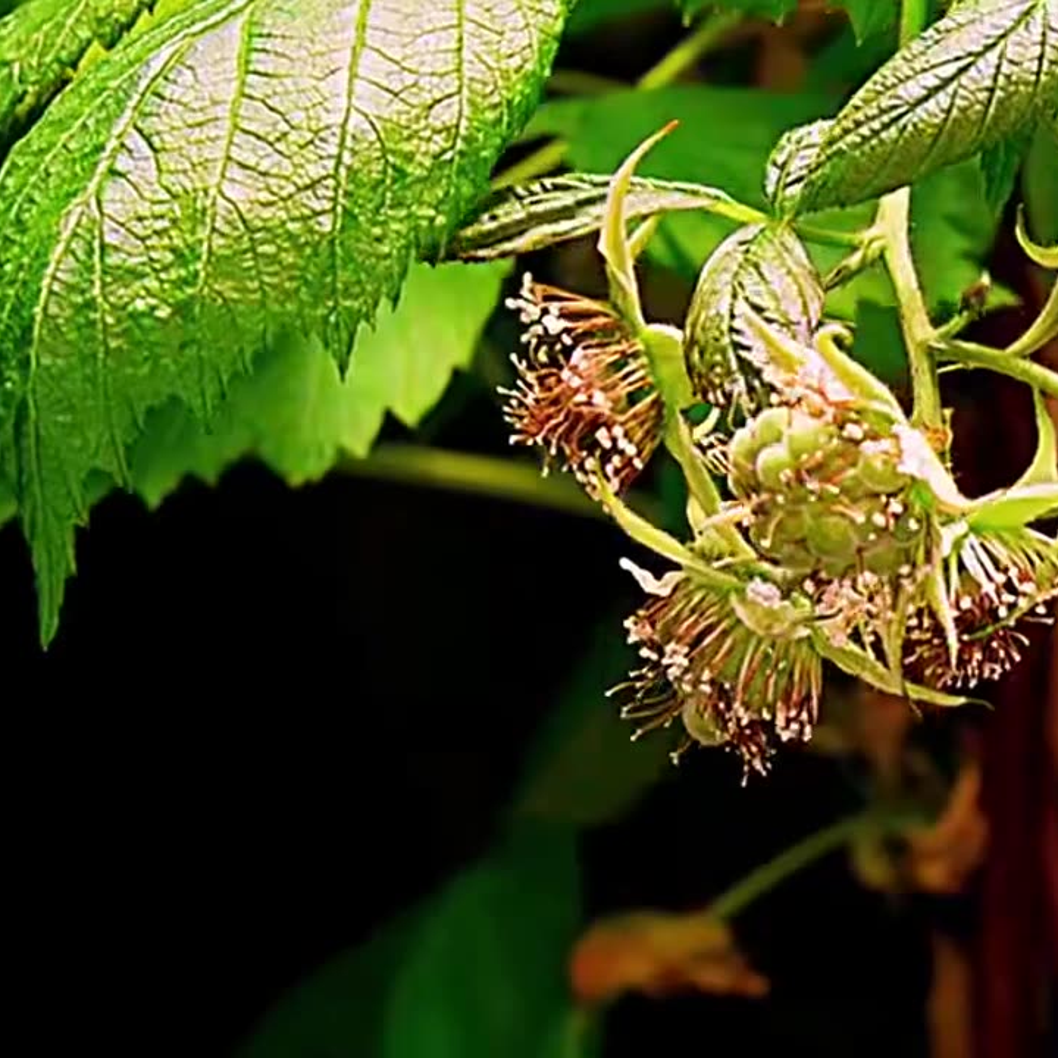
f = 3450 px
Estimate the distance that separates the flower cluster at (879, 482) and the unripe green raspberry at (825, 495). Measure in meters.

0.003 meters

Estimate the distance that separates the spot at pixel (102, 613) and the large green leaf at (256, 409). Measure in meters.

0.122 meters

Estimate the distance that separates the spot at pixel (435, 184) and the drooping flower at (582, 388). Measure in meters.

0.016 meters

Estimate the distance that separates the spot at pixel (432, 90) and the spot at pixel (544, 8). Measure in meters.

0.008 meters

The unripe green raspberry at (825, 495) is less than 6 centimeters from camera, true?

No

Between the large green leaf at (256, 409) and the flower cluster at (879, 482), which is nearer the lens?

The flower cluster

